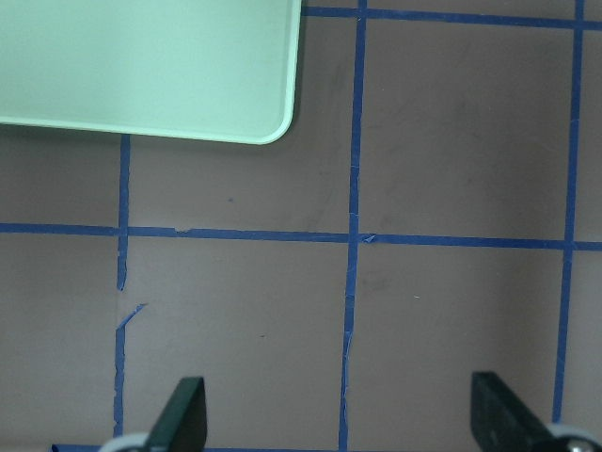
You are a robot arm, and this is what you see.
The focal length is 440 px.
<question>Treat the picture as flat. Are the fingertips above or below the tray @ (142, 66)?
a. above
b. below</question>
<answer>b</answer>
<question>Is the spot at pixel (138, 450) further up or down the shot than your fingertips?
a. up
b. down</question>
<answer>b</answer>
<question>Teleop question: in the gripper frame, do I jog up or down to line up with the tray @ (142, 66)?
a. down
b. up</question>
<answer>b</answer>
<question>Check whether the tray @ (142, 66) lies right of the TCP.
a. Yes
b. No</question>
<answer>b</answer>
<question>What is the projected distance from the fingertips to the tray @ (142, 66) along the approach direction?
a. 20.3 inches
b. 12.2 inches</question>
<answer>b</answer>
